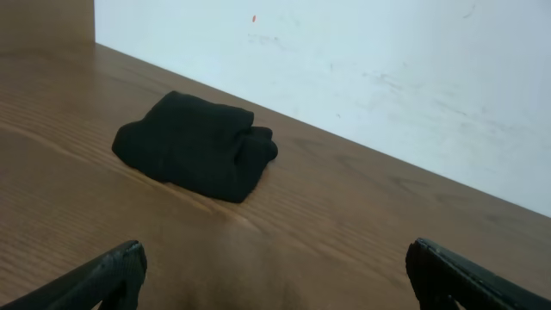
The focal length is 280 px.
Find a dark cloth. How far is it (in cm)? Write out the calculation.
Position in the image: (194, 145)
Edge pixels: (129, 123), (266, 165)
Size in the image = sqrt((266 - 129)^2 + (165 - 123)^2) = 143 px
Actual size: about 18.3 cm
Depth = focal length * actual size / size in the image = 280 * 18.3 / 143 = 35.8 cm
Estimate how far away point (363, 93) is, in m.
0.565
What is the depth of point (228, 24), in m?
0.557
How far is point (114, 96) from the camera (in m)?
0.474
